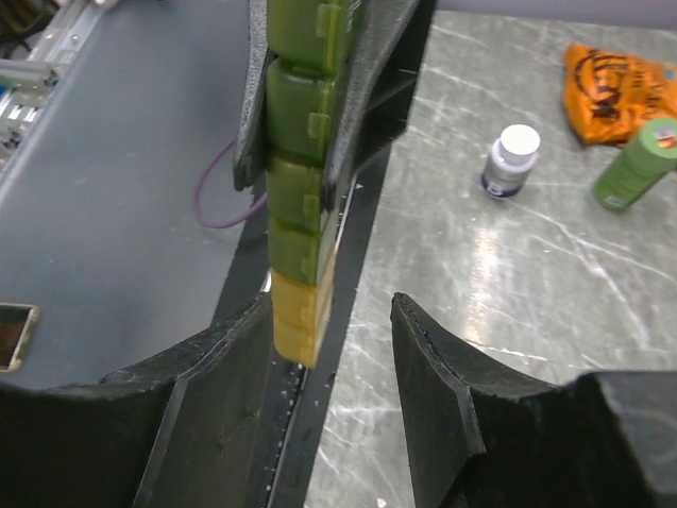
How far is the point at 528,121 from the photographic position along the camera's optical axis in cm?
54.7

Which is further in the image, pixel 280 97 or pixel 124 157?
pixel 124 157

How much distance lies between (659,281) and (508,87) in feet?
1.024

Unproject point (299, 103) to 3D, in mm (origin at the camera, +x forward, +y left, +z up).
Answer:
(130, 12, 47)

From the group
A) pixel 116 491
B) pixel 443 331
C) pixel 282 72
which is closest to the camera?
pixel 116 491

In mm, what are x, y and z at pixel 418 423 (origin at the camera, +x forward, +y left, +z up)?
(96, -18, -39)

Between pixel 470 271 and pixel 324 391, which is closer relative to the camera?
pixel 324 391

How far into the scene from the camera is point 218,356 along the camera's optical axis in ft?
0.297

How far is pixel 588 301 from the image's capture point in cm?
45.1

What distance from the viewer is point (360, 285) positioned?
487 mm

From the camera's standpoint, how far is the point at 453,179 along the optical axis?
20.74 inches

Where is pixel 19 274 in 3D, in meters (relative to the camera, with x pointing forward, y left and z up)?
(0.539, 0.409, -0.027)

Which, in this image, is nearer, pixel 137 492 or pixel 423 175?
pixel 137 492

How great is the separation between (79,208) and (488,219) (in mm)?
536

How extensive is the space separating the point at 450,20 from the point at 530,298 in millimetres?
446

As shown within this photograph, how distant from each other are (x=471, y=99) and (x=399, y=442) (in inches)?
17.68

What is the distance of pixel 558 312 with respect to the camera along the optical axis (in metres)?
0.450

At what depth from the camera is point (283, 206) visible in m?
0.145

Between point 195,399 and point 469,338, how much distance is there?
416mm

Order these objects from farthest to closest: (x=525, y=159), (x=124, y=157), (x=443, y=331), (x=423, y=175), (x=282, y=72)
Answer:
(x=124, y=157)
(x=423, y=175)
(x=525, y=159)
(x=282, y=72)
(x=443, y=331)

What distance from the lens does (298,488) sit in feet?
1.361

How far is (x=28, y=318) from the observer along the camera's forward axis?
50.4 cm

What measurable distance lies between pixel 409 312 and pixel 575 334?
0.399 m
